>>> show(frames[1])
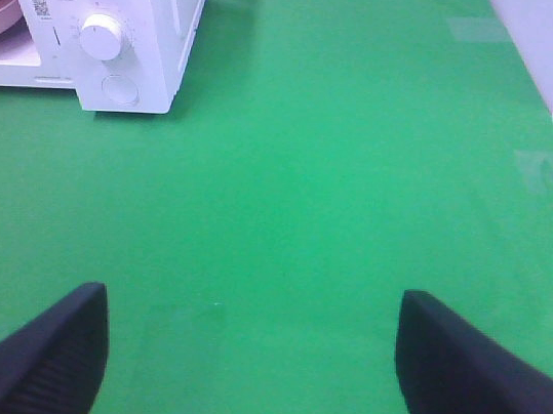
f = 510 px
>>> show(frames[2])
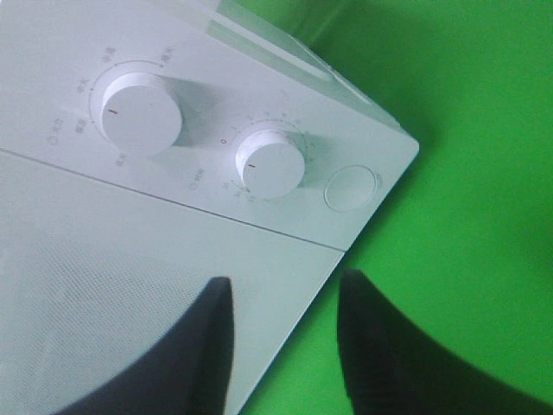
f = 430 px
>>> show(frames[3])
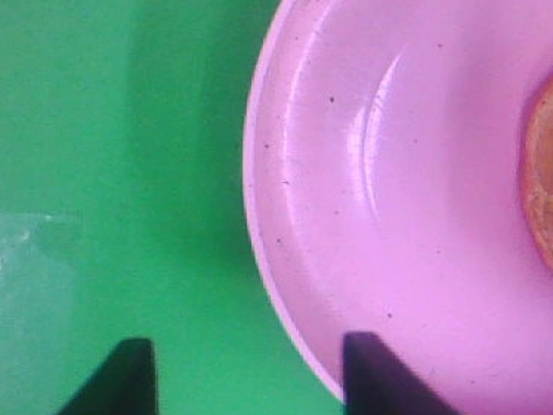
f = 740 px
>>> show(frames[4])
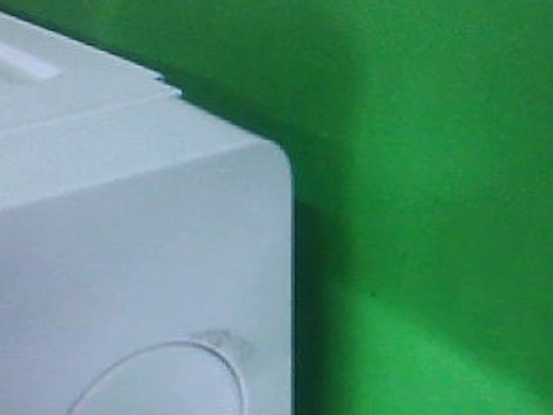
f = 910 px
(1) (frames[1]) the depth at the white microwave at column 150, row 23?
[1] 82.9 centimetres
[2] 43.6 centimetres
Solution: 2
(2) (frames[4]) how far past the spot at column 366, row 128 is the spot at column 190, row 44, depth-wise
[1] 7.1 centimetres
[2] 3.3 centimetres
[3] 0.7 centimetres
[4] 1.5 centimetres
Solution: 2
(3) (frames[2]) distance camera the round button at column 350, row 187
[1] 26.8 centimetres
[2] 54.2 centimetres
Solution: 1
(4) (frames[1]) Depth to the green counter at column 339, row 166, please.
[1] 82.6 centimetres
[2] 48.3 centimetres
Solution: 2
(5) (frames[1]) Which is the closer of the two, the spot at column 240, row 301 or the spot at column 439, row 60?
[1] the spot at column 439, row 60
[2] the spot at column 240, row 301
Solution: 2
